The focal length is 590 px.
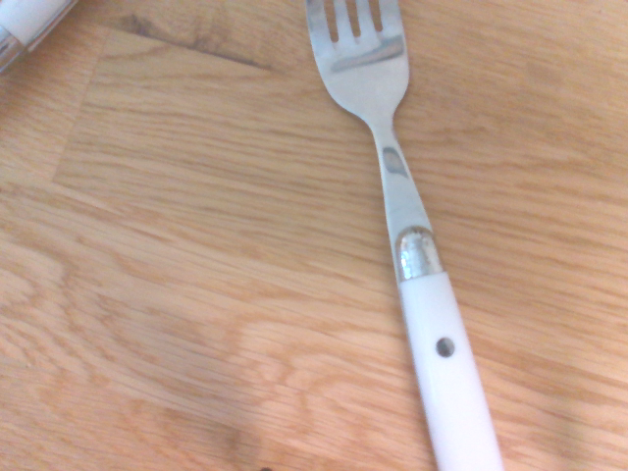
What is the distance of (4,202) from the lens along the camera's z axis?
0.172m

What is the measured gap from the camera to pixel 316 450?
160 mm

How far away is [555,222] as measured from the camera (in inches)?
6.49

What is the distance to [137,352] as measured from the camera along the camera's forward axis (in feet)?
0.541

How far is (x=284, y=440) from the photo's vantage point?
0.160 m

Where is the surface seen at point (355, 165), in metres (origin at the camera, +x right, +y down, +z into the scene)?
(0.012, -0.018, 0.170)

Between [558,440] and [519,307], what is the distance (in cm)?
3.5

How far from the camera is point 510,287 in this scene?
0.163 metres

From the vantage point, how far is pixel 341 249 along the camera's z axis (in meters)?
0.167

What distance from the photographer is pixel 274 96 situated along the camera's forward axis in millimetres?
173

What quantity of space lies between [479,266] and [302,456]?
0.070m

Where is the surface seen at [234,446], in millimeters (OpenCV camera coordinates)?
(-22, 58, 161)

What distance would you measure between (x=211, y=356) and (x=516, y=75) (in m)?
0.117

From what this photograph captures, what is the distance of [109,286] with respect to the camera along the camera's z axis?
16.8 centimetres

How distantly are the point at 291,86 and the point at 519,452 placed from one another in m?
0.118

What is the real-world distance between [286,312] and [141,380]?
0.043 metres

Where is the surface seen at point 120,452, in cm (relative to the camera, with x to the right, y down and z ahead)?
(-5.2, 6.0, 16.2)

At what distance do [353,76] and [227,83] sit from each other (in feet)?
0.121
